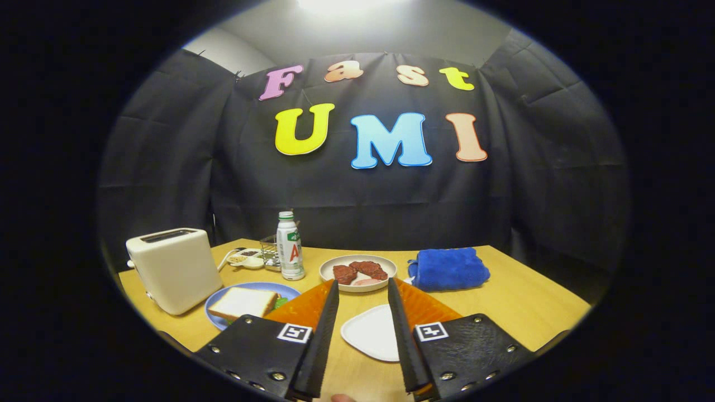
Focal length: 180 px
In this photo, does the spot at pixel 272,85 lie less than 1400 millimeters from the point the shot was taken from? Reply YES or NO.
=> YES
Estimate the distance between the camera and the spot at pixel 282,163. Tell me briefly.
=> About 784 millimeters from the camera.
Any idea how far the spot at pixel 399,73 is from the spot at pixel 368,295? Answer in a sentence.
=> My estimate is 1125 millimeters.
Given the spot at pixel 409,303 and the spot at pixel 392,226, return the one farther from the camera. Answer in a sentence.
=> The spot at pixel 392,226 sits farther back.
Does the camera see the spot at pixel 368,295 from a shorter distance than the spot at pixel 237,104? Reply YES or NO.
=> YES
Depth to the spot at pixel 399,73, please. Tell me briefly.
=> Somewhere near 704 millimeters.
